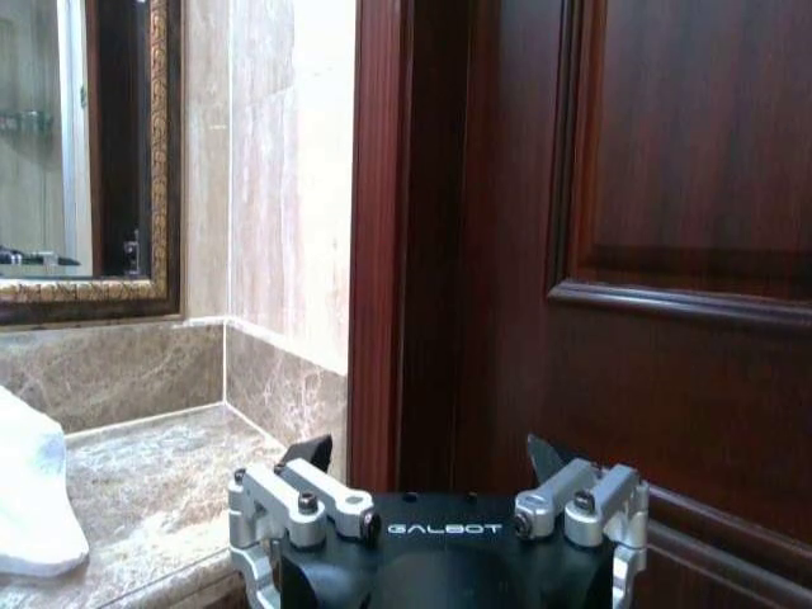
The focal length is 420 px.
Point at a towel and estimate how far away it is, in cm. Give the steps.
Location: (33, 496)
Edge pixels: (44, 414), (44, 576)
Size in pixels = 576 − 414 = 162 px
Real size ≈ 15.6 cm
Depth = focal length × real size / size in pixels = 420 × 15.6 / 162 = 40.4 cm
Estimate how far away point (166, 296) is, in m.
0.69
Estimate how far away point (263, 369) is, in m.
0.67
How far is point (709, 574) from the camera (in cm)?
36.6
